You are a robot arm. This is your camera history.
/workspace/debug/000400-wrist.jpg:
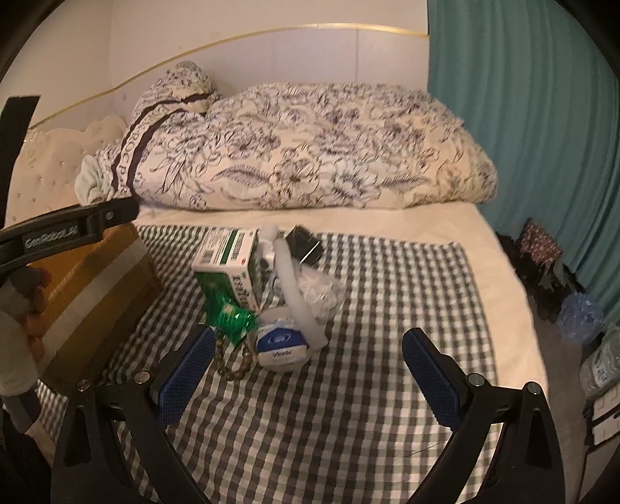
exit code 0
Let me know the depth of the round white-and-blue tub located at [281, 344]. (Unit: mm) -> 243 mm or so.
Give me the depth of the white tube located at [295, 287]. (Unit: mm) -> Looks like 290 mm.
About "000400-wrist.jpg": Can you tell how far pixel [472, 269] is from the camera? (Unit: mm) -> Roughly 348 mm from the viewpoint.
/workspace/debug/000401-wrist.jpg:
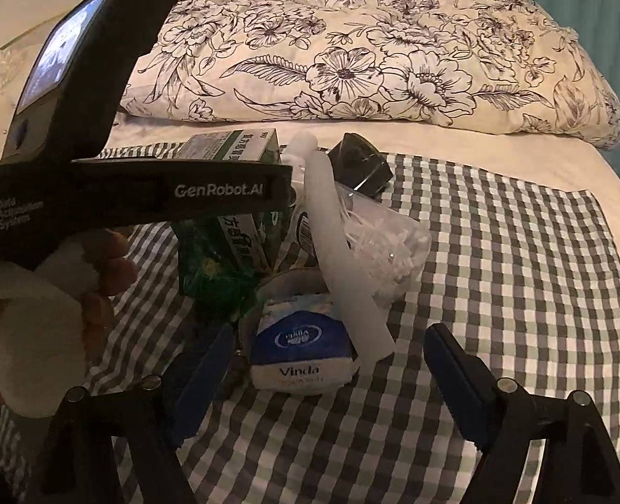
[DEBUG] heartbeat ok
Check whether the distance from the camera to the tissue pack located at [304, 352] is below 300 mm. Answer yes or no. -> Yes.
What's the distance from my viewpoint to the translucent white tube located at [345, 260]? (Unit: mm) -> Around 167 mm.
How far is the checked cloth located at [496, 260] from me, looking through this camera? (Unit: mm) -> 203 mm from the camera.
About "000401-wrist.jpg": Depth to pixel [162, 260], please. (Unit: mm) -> The depth is 258 mm.
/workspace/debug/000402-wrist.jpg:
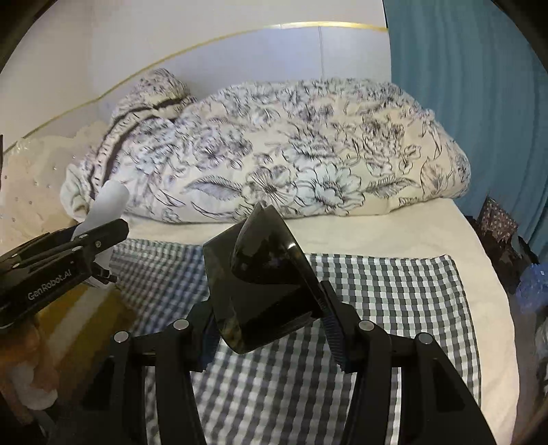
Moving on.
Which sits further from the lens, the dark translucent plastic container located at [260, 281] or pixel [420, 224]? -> Pixel [420, 224] is further away.
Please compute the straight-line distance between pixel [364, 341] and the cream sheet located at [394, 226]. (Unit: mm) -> I get 368 mm.
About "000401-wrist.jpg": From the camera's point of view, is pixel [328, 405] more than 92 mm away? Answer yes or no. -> Yes.
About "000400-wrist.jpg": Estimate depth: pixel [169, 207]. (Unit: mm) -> The camera is 598 mm from pixel [169, 207].
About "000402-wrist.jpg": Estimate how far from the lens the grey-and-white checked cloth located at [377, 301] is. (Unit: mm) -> It's roughly 256 mm from the lens.
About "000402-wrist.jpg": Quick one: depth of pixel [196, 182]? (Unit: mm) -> I'd estimate 404 mm.
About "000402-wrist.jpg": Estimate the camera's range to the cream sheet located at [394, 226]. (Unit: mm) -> I'd estimate 369 mm.
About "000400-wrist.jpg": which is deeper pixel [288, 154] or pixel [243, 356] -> Looks like pixel [288, 154].
